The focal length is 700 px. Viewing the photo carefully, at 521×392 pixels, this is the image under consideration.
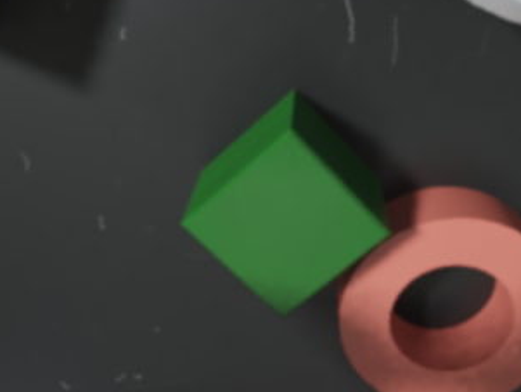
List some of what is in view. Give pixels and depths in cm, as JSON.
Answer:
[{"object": "block", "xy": [288, 205], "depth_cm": 15.0}]

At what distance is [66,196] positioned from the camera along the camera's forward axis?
190mm

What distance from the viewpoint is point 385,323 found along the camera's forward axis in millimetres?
177

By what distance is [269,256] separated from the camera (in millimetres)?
156

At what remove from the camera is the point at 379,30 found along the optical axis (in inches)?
6.53

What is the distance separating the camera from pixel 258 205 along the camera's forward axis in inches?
5.94

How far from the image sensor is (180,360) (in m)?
0.209
